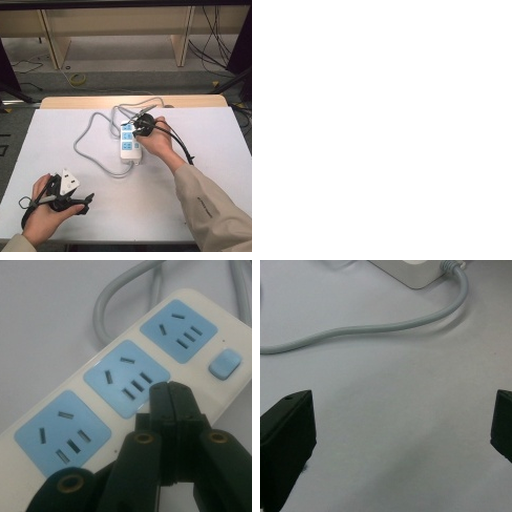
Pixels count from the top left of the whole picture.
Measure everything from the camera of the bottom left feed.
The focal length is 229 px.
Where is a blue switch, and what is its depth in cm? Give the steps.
Pixel: (225, 364)
Opposite edges: (217, 356), (232, 371)
Apparent size = sqrt((232 - 217)^2 + (371 - 356)^2) = 21 px
Real size ≈ 1.1 cm
Distance = focal length * real size / apparent size = 229 * 1.1 / 21 = 12.0 cm
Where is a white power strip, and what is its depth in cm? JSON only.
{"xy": [99, 412], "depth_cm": 11.1}
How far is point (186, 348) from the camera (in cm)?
12.7
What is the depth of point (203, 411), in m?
0.11
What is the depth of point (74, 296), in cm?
18.0
